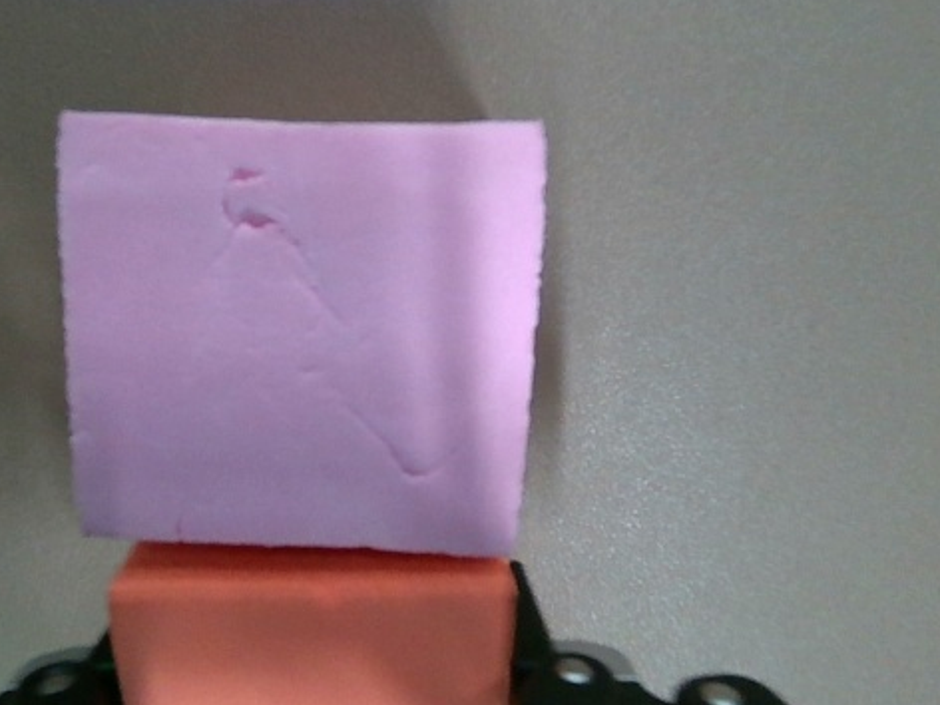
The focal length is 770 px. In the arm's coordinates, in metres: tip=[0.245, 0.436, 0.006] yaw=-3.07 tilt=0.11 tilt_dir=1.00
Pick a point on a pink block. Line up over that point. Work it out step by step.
Pink block: pixel (305, 331)
Where the gripper would land: (336, 592)
Offset right in the picture: about 0.003 m
Offset up in the picture: about 0.068 m
Picture right, in the arm's axes = (cos(yaw), sin(yaw)) = (cos(-3.07), sin(-3.07)) = (-0.997, -0.072)
Picture up, in the arm's axes = (-sin(yaw), cos(yaw)) = (0.072, -0.997)
Move = offset right * picture right + offset up * picture up = 0.003 * (-0.997, -0.072) + 0.068 * (0.072, -0.997) = (0.002, -0.068) m
Target = tip + move = (0.245, 0.436) + (0.002, -0.068) = (0.247, 0.368) m
Distance to move = sqrt(0.002^2 + (-0.068)^2) = 0.068 m
Lined up before moving (within 0.02 m)? 0.068 >= 0.02, so no
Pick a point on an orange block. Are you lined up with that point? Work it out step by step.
Orange block: pixel (313, 656)
Where the gripper would land: (336, 592)
Offset right in the picture: about 0.002 m
Offset up in the picture: about 0.020 m (measured parallel to the ground, though from here the point appears below the landing spot)
Picture right, in the arm's axes = (cos(yaw), sin(yaw)) = (cos(-3.07), sin(-3.07)) = (-0.997, -0.072)
Picture up, in the arm's axes = (-sin(yaw), cos(yaw)) = (0.072, -0.997)
Move = offset right * picture right + offset up * picture up = 0.002 * (-0.997, -0.072) + 0.020 * (0.072, -0.997) = (-0.001, -0.020) m
Target = tip + move = (0.245, 0.436) + (-0.001, -0.020) = (0.244, 0.416) m
Distance to move = sqrt((-0.001)^2 + (-0.020)^2) = 0.02002 m
Lined up (within 0.02 m)? 0.02002 >= 0.02, so no
